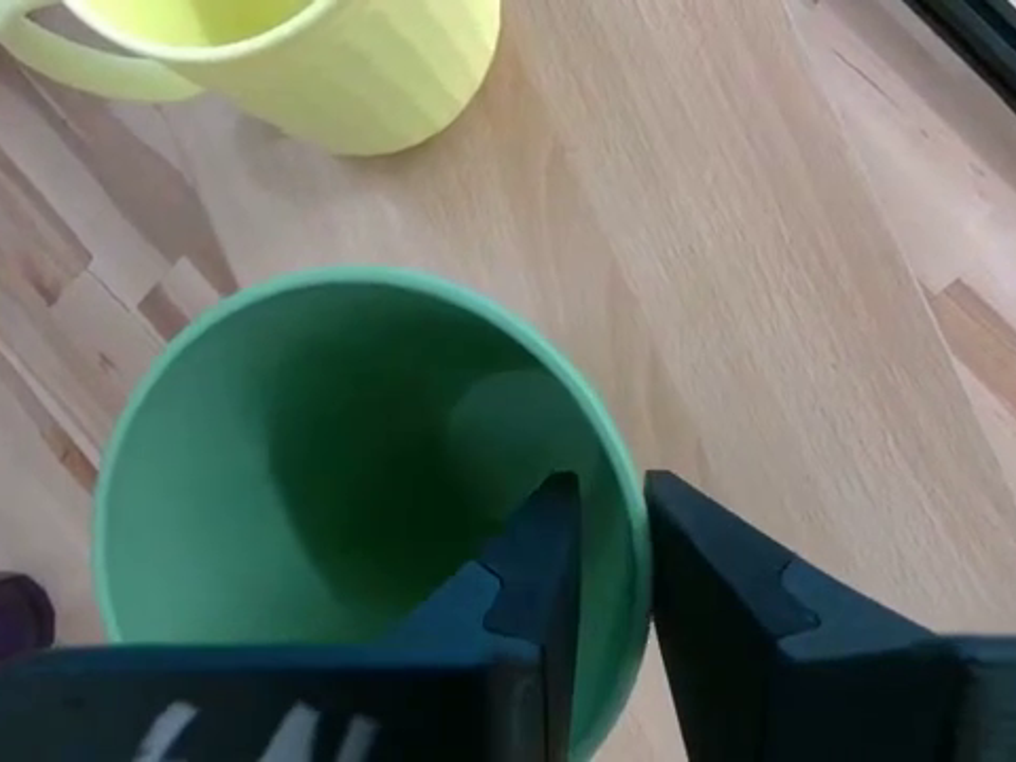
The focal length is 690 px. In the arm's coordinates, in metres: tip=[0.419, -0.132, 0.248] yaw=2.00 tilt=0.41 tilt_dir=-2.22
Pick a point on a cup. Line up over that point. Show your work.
Cup: at (371, 466)
Spot straight below the gripper: (656, 443)
Error right in the image ≈ -0.065 m
Error up in the image ≈ -0.002 m
Image right, in the arm's axes = (cos(yaw), sin(yaw)) = (cos(2.00), sin(2.00)) = (-0.416, 0.909)
Image up, in the arm's axes = (-sin(yaw), cos(yaw)) = (-0.909, -0.416)
Move = error right * image right + error up * image up = -0.065 * (-0.416, 0.909) + (-0.002) * (-0.909, -0.416) = (0.029, -0.058) m
Target = tip + move = (0.419, -0.132) + (0.029, -0.058) = (0.448, -0.190) m
Length of the move = sqrt(0.029^2 + (-0.058)^2) = 0.065 m
Lined up before the move (within 0.02 m)? 0.065 >= 0.02, so no
